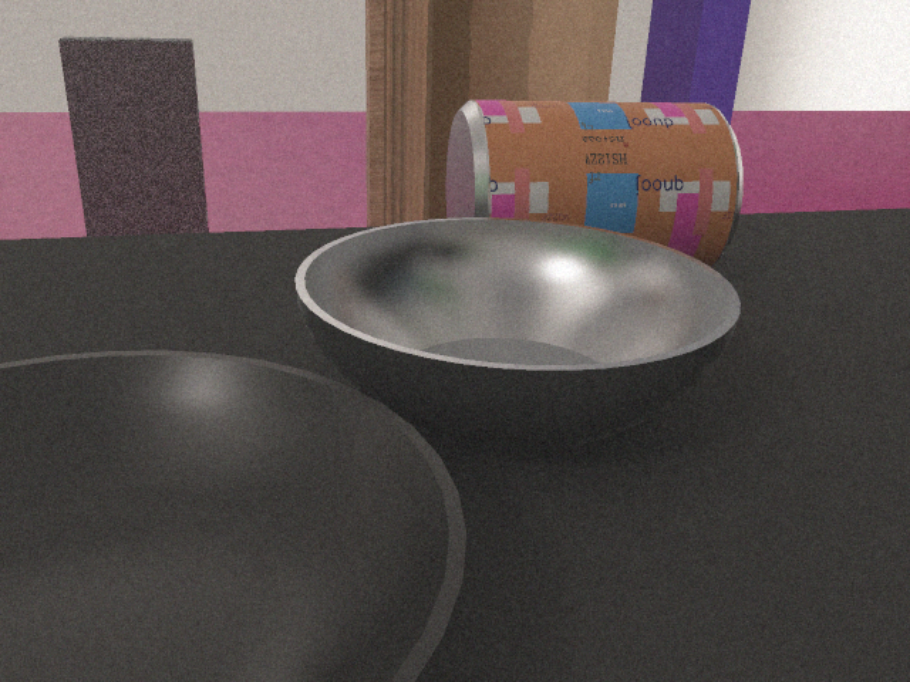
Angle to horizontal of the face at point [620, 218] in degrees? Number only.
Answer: 88
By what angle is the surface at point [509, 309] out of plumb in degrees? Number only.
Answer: 46
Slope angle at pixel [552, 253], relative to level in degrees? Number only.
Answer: 68
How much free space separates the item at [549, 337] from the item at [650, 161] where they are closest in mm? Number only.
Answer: 12
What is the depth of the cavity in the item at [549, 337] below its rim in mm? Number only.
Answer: 36
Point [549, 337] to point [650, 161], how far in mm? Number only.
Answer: 87
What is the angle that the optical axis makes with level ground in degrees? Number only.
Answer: 24
